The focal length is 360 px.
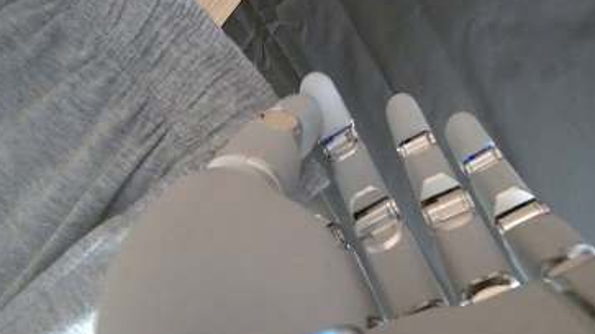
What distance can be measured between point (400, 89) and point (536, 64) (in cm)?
17.4

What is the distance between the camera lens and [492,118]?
509 millimetres

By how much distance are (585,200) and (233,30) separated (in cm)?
57.3

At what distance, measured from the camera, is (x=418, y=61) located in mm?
525

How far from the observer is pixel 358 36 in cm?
54.6

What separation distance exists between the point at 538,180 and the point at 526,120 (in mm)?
84

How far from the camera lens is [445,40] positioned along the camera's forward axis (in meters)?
0.51

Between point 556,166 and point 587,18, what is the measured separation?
16.9cm

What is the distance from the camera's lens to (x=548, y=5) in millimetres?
459

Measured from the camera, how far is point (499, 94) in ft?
1.64

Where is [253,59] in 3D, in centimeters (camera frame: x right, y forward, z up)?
(-6.8, 61.1, 15.1)

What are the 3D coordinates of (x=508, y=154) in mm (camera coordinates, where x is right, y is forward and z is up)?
(305, 512, 14)

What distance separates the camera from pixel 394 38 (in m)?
0.53

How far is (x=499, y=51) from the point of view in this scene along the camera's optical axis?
0.49 meters

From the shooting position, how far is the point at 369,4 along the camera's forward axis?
532mm

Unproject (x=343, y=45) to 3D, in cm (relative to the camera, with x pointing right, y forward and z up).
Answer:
(6.9, 55.6, 15.9)

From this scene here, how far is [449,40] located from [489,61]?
0.06 meters
